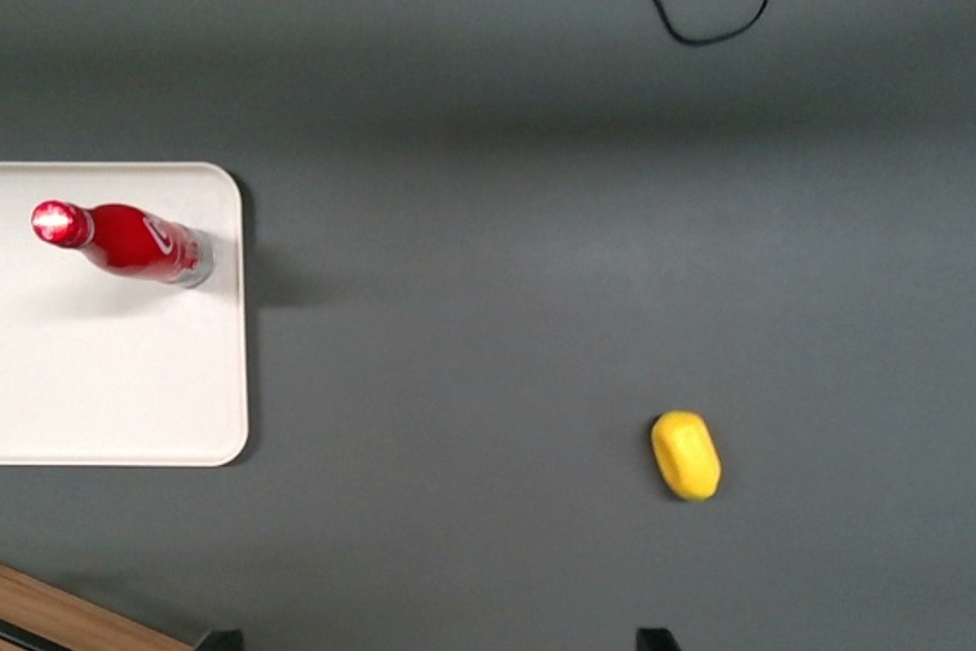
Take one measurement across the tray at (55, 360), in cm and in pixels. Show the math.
True size ≈ 26.8 cm
Edges: (80, 463), (82, 163)
Apparent size = √((82 − 80)² + (463 − 163)²) = 300 px
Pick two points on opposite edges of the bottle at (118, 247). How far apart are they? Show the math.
True size ≈ 4.8 cm
Edges: (110, 270), (134, 208)
Apparent size = √((134 − 110)² + (270 − 208)²) = 66 px
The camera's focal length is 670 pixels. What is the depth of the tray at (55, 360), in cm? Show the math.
Distance from the camera = focal length × true size / apparent size = 670 × 26.8 / 300 = 59.9 cm
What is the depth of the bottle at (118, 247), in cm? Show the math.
Distance from the camera = focal length × true size / apparent size = 670 × 4.8 / 66 = 48.7 cm
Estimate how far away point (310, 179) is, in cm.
58.2
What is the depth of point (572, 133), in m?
0.579
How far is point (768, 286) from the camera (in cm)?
59.6
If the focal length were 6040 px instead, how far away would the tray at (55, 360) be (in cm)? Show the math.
Distance from the camera = focal length × true size / apparent size = 6040 × 26.8 / 300 = 539.6 cm
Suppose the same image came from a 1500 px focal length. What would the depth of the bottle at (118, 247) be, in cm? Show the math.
Distance from the camera = focal length × true size / apparent size = 1500 × 4.8 / 66 = 109.1 cm
